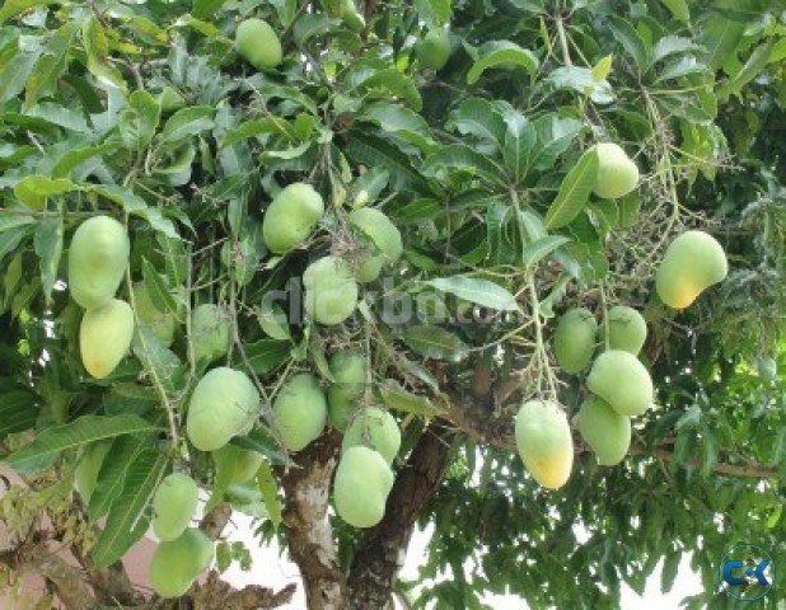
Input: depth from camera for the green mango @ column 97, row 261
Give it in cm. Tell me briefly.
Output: It's about 199 cm away.
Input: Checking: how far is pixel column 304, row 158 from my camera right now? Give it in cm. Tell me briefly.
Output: It's 220 cm away.
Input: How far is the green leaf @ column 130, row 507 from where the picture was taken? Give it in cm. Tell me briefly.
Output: 216 cm.
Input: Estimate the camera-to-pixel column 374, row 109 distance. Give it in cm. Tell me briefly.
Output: The depth is 225 cm.
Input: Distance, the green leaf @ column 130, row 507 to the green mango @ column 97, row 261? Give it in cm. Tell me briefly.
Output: Around 35 cm.
